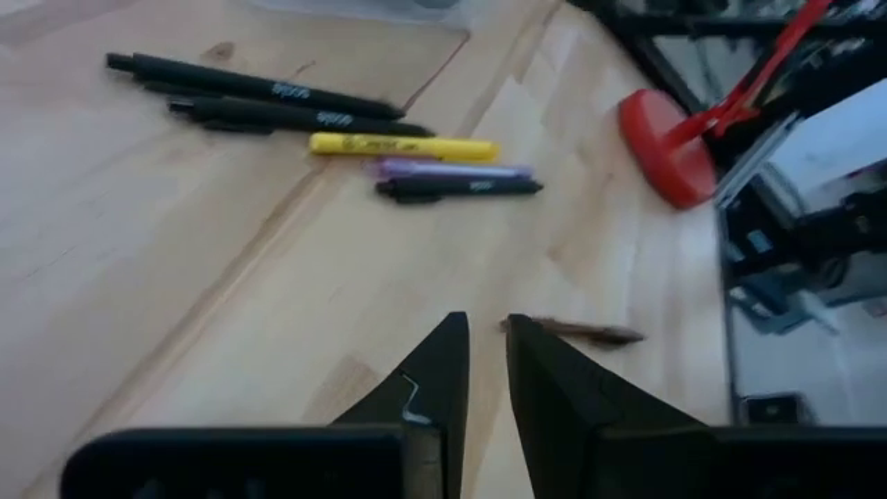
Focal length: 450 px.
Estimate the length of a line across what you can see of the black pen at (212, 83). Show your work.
Actual size: about 13.6 cm
Endpoints: (107, 63), (392, 119)
Apparent size = sqrt((392 - 107)^2 + (119 - 63)^2) = 290 px
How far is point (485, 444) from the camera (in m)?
0.22
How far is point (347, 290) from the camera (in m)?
0.21
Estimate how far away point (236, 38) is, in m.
0.23
